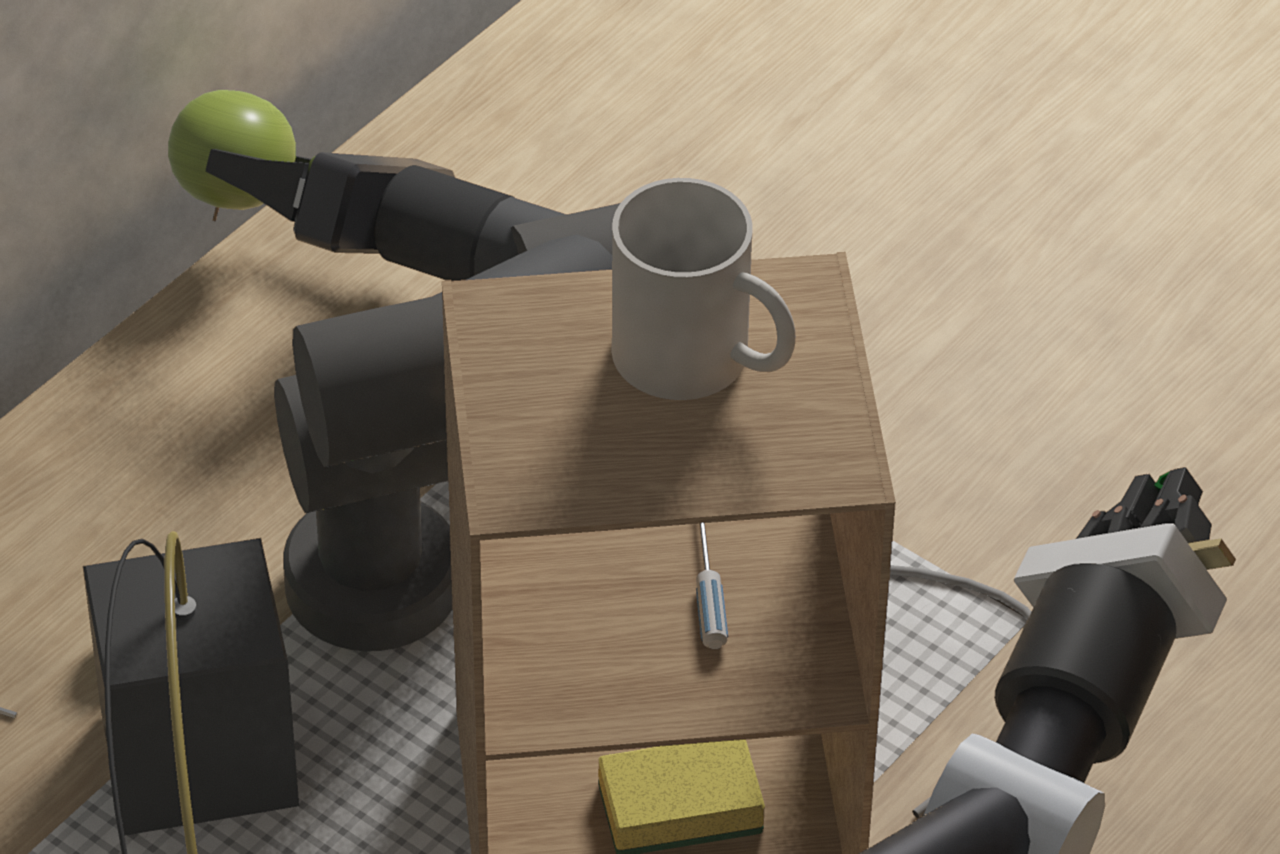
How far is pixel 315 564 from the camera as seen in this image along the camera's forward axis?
275.8 centimetres

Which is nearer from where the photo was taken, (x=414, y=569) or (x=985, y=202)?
(x=414, y=569)

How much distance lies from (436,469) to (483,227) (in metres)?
0.22

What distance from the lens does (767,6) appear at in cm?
316.4

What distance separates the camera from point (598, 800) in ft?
8.77

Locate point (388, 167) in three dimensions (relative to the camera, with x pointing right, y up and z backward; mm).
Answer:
(-162, 167, -2856)

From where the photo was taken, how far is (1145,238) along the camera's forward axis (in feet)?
9.87

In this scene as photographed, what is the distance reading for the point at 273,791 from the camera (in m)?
2.65

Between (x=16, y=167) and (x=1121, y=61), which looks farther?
(x=1121, y=61)

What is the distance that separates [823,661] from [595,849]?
0.23 metres

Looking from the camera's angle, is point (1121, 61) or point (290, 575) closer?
point (290, 575)

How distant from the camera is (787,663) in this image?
2505mm

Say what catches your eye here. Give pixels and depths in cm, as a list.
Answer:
- screwdriver (710, 602): 251.6 cm

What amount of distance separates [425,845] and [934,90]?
0.74 meters

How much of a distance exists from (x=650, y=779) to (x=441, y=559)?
21.4cm

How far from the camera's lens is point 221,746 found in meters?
2.61

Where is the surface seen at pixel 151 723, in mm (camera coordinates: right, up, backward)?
(-285, -173, -2584)

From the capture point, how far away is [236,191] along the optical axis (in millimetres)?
2904
